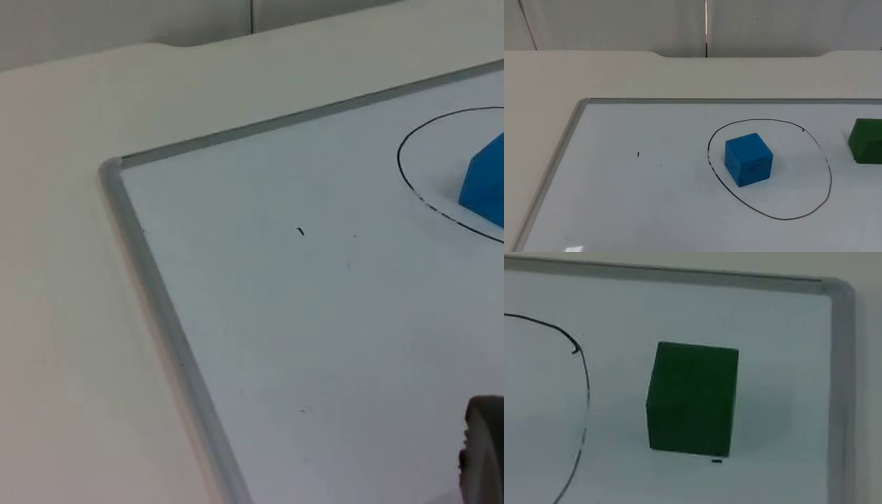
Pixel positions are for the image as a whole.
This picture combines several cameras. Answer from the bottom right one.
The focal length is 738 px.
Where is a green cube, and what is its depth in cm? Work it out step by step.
Pixel: (693, 399)
Edges: (686, 451), (697, 345)
Size in the image = sqrt((697 - 686)^2 + (451 - 345)^2) = 107 px
Physical size: about 6.5 cm
Depth = focal length * physical size / size in the image = 738 * 6.5 / 107 = 44.8 cm
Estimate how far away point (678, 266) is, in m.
0.561
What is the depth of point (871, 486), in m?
0.441
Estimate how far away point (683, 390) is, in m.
0.422
